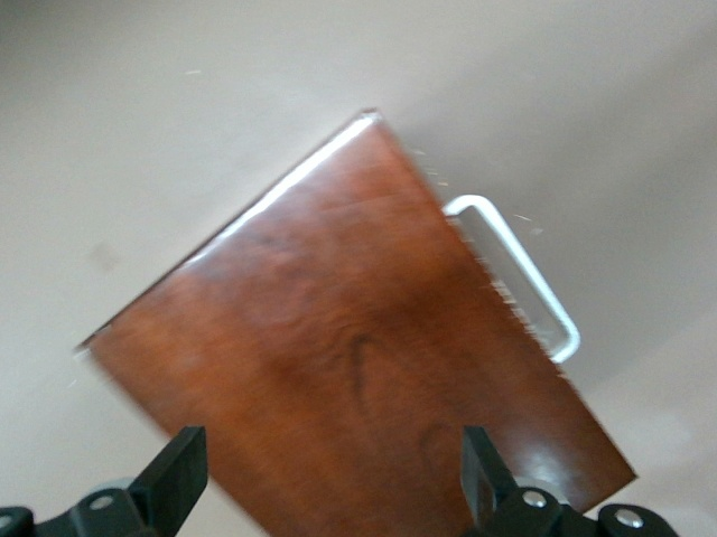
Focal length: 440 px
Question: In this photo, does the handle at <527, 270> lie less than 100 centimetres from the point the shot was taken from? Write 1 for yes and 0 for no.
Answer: 1

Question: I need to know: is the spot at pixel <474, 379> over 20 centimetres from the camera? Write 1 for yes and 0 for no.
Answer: 1

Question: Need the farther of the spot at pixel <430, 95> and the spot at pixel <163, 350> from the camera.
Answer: Comparing how far the spot at pixel <430, 95> and the spot at pixel <163, 350> are from the camera, the farther is the spot at pixel <430, 95>.

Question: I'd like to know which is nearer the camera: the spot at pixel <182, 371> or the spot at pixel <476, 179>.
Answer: Depth-wise, of the spot at pixel <182, 371> and the spot at pixel <476, 179>, the nearer is the spot at pixel <182, 371>.

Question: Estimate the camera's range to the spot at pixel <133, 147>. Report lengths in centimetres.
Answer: The estimated depth of the spot at pixel <133, 147> from the camera is 46.7 centimetres.

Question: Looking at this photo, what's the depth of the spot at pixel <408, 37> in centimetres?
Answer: The camera sees the spot at pixel <408, 37> at a depth of 45.0 centimetres.

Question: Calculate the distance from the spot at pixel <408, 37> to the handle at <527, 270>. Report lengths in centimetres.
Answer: The direct distance between the spot at pixel <408, 37> and the handle at <527, 270> works out to 28.9 centimetres.

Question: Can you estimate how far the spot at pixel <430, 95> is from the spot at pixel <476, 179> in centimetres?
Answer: A string stretched from the spot at pixel <476, 179> to the spot at pixel <430, 95> would measure 10.4 centimetres.

